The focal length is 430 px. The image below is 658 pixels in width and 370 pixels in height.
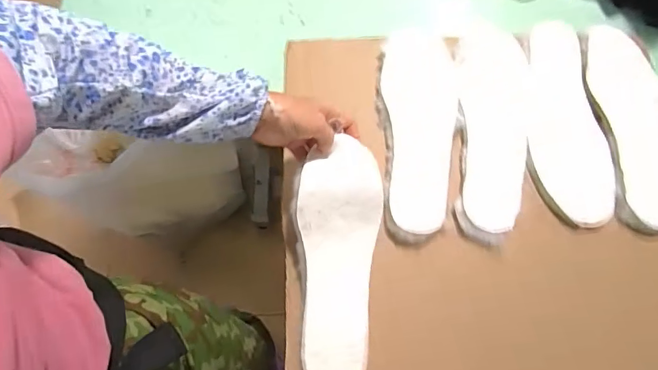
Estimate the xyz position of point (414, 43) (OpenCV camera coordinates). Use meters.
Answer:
(0.117, -0.194, 0.586)

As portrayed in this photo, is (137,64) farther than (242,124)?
No

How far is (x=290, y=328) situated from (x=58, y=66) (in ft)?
1.072

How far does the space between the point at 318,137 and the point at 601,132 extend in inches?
14.43

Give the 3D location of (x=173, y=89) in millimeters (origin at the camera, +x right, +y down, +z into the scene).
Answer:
(-131, -81, 361)

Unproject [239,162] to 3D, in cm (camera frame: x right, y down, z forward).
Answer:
(-25.6, -6.5, 123.2)

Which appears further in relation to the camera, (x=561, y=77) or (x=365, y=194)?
(x=561, y=77)

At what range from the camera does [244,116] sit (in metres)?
0.398

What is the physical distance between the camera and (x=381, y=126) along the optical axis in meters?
0.549

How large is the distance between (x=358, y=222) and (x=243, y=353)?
0.242 meters

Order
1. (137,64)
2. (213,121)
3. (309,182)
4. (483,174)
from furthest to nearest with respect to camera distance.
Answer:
(483,174) → (309,182) → (213,121) → (137,64)

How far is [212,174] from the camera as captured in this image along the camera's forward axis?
123.3 cm

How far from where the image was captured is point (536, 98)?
1.786ft

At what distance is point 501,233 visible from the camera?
486 millimetres

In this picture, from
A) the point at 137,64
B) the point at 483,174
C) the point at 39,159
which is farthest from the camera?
the point at 39,159

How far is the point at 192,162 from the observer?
1219 millimetres

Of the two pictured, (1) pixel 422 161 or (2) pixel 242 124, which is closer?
(2) pixel 242 124

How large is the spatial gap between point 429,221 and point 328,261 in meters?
0.126

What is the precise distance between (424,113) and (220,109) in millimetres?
276

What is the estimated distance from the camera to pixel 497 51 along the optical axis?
0.571 meters

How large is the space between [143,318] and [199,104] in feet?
0.640

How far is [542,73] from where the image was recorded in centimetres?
55.9

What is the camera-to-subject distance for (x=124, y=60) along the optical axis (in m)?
0.335
